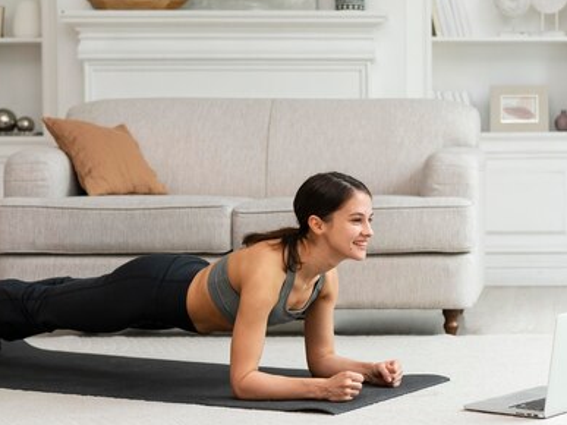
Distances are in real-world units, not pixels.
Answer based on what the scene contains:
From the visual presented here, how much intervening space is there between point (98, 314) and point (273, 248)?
555 millimetres

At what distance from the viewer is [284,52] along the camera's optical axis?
20.6ft

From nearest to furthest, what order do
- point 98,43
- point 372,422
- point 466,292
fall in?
point 372,422 < point 466,292 < point 98,43

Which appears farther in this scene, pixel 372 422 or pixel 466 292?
pixel 466 292

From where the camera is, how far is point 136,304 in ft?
11.2

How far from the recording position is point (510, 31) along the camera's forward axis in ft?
21.7

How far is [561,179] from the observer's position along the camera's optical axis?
6.36 meters

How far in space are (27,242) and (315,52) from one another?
2113mm

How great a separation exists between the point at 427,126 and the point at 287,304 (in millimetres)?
2193

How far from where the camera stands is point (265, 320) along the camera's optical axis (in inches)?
121

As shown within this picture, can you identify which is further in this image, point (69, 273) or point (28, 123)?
point (28, 123)

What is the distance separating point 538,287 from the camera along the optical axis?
20.5ft

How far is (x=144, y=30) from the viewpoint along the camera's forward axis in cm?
629

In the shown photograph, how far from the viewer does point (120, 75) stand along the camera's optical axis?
249 inches

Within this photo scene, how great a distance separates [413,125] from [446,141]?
0.13 m

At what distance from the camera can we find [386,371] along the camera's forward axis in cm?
330

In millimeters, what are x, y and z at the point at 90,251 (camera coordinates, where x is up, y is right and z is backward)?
(-121, -605, -4544)

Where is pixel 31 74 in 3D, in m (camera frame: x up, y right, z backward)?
(0.65, -1.18, -6.79)

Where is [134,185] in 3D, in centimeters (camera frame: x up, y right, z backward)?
(9, -52, -503)

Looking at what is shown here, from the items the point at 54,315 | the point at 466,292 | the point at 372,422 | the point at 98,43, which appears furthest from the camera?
the point at 98,43

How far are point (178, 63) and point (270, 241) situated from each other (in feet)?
10.6

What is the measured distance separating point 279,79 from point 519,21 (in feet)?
3.89
